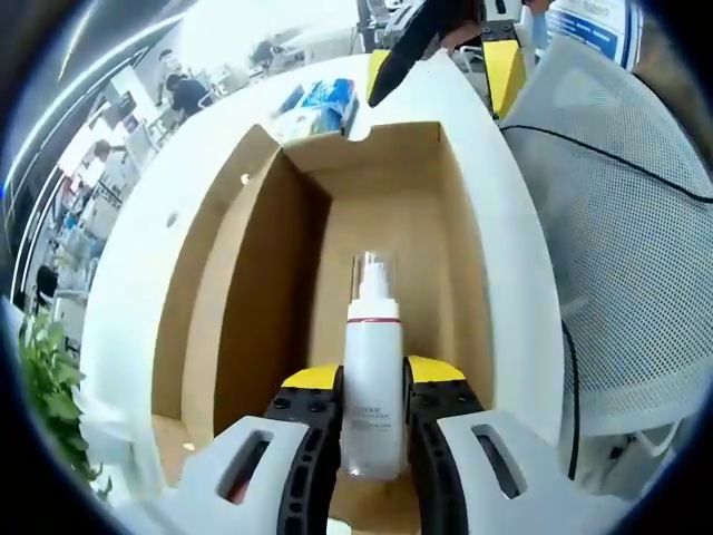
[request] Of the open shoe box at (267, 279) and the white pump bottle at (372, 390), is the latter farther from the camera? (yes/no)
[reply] no
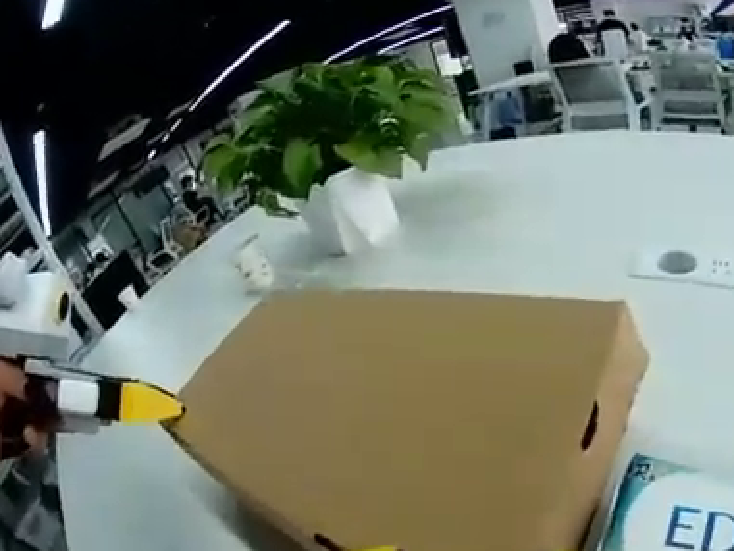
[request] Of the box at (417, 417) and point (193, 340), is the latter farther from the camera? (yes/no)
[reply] yes
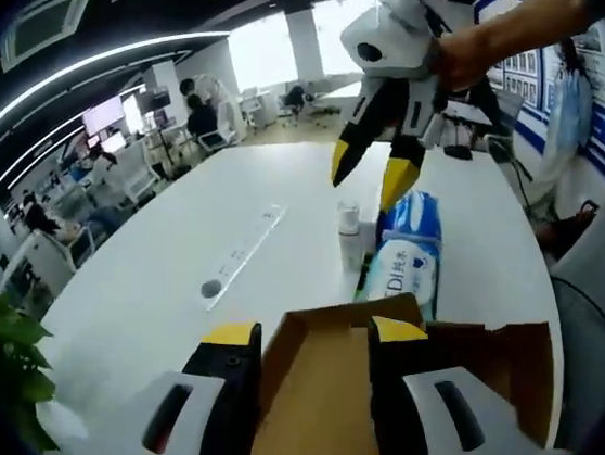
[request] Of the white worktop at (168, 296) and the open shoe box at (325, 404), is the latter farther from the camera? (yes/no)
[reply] no
